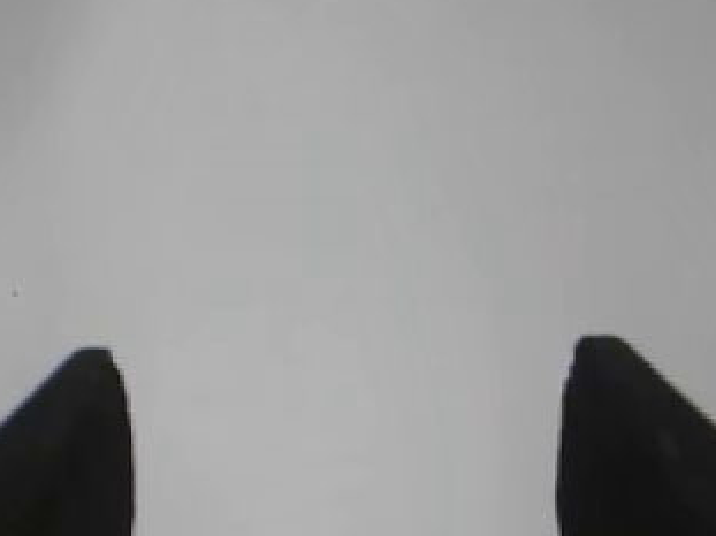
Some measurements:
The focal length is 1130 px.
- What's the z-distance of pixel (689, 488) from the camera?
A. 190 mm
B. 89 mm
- B. 89 mm
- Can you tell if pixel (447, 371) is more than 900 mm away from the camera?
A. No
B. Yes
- A. No
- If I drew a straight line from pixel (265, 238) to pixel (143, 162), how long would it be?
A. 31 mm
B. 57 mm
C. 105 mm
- B. 57 mm
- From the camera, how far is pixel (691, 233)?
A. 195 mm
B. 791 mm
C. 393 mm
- C. 393 mm
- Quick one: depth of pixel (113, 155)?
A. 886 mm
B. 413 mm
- B. 413 mm
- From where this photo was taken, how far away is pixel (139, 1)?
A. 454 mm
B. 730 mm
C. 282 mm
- A. 454 mm
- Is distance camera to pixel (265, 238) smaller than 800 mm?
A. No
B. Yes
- B. Yes
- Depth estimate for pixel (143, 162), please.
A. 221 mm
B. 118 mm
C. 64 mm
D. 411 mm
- D. 411 mm
